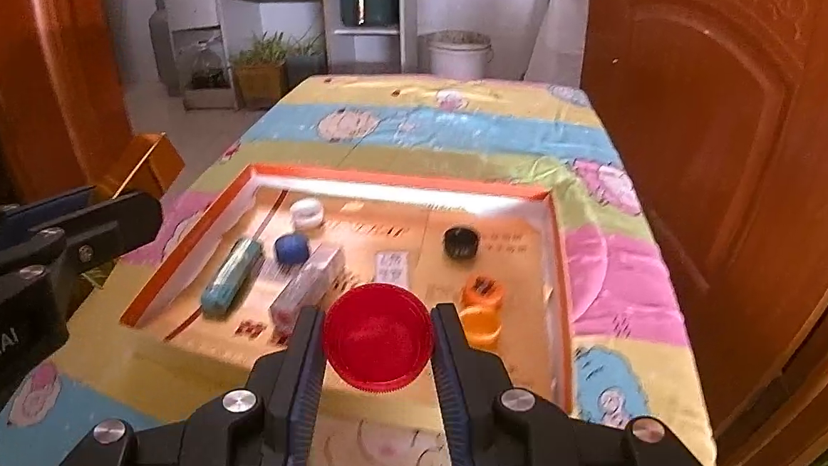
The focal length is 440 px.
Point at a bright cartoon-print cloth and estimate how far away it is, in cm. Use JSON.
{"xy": [442, 120], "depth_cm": 58.0}
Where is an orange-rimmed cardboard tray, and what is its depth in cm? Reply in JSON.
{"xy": [556, 263], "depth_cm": 31.4}
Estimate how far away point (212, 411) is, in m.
0.074
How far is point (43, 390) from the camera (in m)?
0.238
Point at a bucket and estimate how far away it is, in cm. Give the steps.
Pixel: (460, 53)
Endpoints: (427, 55), (491, 55)
Span in pixels = 491 − 427 = 64 px
Physical span ≈ 27.6 cm
Distance = focal length × physical span ÷ span in pixels = 440 × 27.6 ÷ 64 = 189.8 cm
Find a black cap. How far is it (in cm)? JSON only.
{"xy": [460, 243], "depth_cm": 35.2}
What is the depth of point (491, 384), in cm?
8.6
